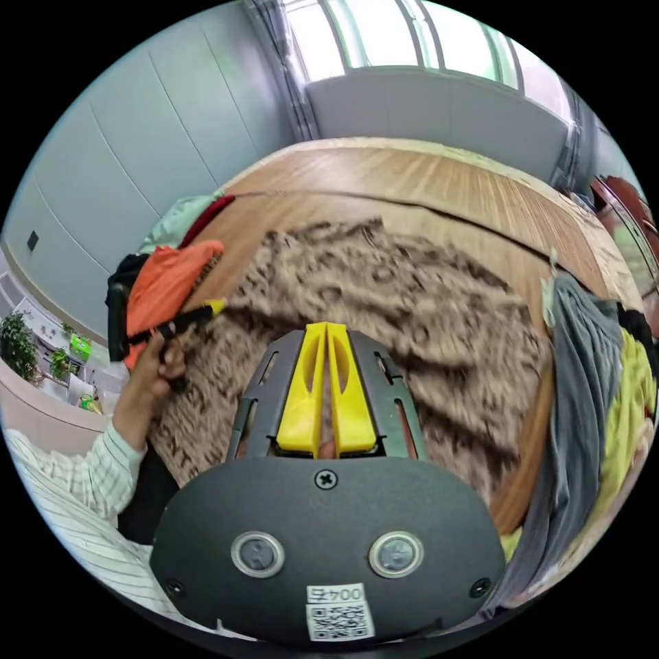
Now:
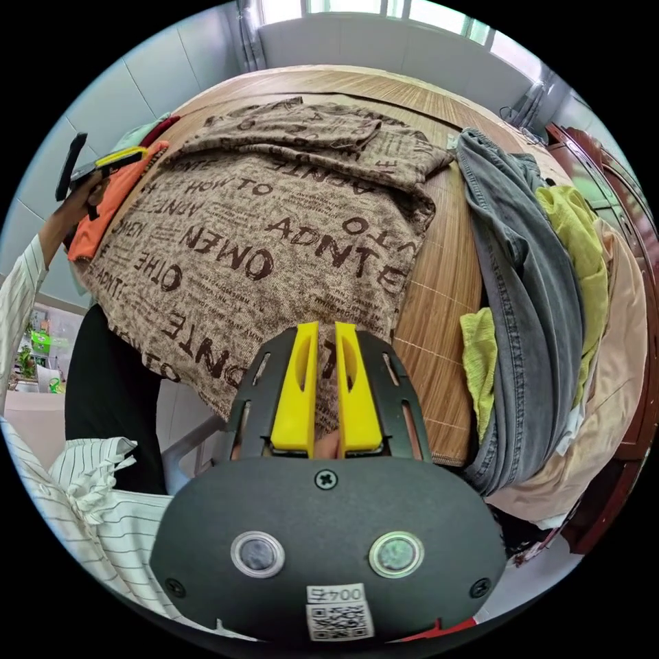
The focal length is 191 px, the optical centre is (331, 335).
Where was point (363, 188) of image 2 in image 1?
[462, 444]
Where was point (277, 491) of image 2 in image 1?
on the gripper
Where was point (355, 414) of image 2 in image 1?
moved
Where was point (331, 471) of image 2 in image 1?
on the gripper
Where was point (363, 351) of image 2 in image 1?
moved
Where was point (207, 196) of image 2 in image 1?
hidden
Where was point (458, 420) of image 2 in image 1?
out of view
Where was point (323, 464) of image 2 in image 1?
on the gripper
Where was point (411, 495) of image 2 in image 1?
on the gripper
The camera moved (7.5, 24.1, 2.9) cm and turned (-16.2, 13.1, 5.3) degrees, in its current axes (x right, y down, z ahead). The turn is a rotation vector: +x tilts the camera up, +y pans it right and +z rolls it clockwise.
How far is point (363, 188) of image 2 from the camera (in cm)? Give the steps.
Match in image 1: (462, 444)
Lens distortion: too large to triangulate
Depth ≈ 19.8 cm
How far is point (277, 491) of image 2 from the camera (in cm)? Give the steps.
Match in image 1: it moves with the camera, so can't triangulate
Depth ≈ 4.2 cm
